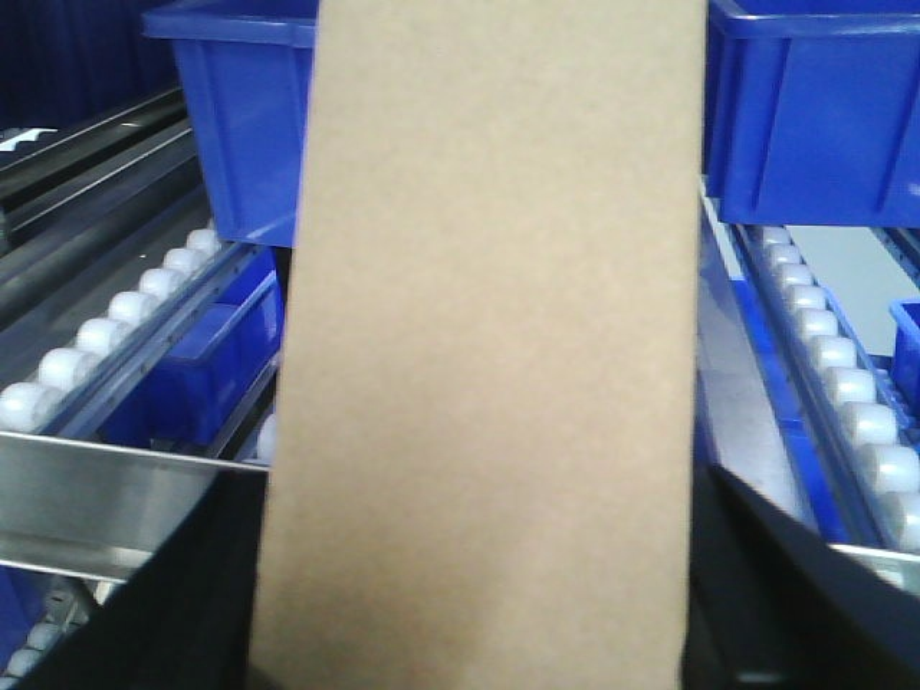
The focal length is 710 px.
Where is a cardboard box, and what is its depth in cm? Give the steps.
Position in the image: (482, 331)
Edges: (285, 338), (693, 351)
Apparent size = √((693 − 285)² + (351 − 338)²) = 408 px
Actual size ≈ 5.0 cm
Depth = focal length × actual size ÷ apparent size = 710 × 5.0 ÷ 408 = 8.7 cm
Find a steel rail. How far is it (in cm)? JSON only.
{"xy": [86, 490], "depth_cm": 34.0}
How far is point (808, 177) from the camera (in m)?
0.577
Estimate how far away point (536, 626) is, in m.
0.085
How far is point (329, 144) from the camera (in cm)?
9.2
